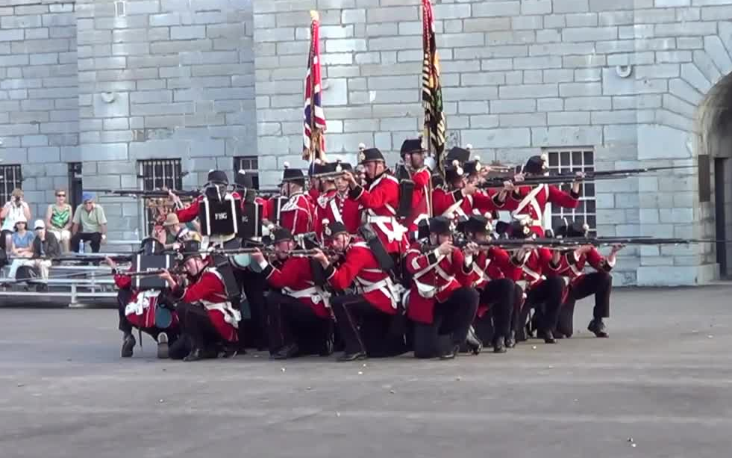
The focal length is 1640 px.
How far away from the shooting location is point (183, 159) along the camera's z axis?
28.6 metres

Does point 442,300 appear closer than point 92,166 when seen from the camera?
Yes

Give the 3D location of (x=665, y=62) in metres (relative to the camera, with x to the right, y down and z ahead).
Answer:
(4.48, -2.49, 24.66)

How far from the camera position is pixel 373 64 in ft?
85.6

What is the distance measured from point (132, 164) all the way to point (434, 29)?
6.36 m

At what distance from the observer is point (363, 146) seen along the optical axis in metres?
16.6

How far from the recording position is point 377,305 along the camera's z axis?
1479cm

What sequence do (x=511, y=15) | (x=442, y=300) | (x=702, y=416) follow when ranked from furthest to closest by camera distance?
(x=511, y=15) → (x=442, y=300) → (x=702, y=416)

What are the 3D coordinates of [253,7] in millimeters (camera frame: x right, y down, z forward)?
(-1844, -3627, 26931)

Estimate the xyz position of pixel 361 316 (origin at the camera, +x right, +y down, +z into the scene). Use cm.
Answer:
(-4, 79, 1492)

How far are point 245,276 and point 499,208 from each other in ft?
8.68

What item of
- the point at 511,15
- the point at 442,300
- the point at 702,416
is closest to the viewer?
the point at 702,416

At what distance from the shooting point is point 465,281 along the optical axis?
48.2 feet

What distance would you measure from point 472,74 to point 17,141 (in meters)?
9.75

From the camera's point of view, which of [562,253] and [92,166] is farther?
[92,166]

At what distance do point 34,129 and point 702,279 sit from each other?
1295 cm

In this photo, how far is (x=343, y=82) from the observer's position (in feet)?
86.0

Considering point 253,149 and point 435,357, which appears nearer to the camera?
point 435,357

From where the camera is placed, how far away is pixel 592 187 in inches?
1000

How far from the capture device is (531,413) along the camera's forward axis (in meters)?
11.0

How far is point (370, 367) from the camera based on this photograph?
46.6 ft

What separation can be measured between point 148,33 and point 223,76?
1522mm

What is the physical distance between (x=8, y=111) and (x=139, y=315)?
52.3ft
